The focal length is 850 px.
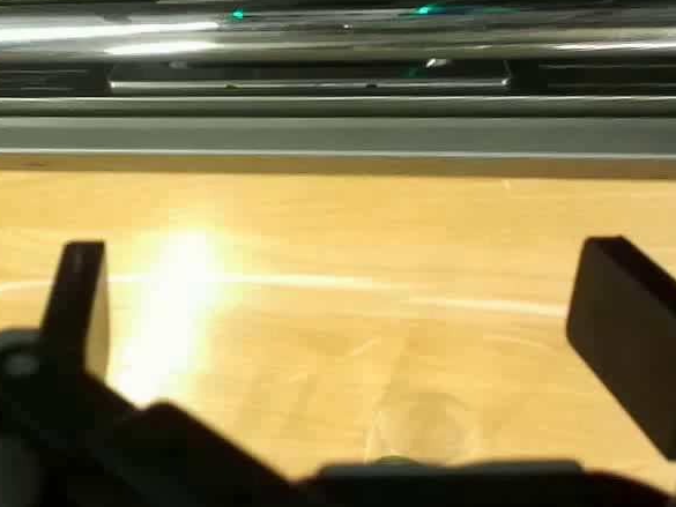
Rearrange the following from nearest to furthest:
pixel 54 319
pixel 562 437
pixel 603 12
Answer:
pixel 54 319 → pixel 603 12 → pixel 562 437

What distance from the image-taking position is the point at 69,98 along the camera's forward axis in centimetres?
40.7

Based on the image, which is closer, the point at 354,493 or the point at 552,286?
the point at 354,493

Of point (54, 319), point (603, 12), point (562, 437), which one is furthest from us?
point (562, 437)

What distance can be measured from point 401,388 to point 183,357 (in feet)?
0.355

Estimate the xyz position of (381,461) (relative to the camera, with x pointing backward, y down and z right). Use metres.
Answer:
(-0.439, 0.105, 0.021)

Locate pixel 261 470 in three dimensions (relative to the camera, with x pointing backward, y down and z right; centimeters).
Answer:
(-8.7, 2.2, -0.8)

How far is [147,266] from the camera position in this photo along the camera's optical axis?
397 millimetres

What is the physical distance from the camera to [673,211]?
1.202 feet

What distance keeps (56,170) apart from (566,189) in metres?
0.222

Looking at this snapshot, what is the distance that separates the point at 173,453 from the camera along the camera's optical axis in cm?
8.7

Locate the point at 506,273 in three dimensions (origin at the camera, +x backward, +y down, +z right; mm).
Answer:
(-386, 8, 72)

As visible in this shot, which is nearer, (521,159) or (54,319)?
(54,319)

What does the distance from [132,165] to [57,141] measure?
0.045 meters

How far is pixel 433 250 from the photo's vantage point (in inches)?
15.09

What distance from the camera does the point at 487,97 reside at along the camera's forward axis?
0.389m

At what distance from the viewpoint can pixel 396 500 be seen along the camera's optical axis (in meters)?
0.093

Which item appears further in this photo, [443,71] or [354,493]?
[443,71]

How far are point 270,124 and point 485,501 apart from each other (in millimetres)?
319

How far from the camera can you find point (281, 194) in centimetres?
37.4

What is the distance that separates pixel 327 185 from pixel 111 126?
11.3 cm

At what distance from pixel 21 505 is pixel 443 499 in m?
0.057

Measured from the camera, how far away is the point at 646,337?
0.146 metres
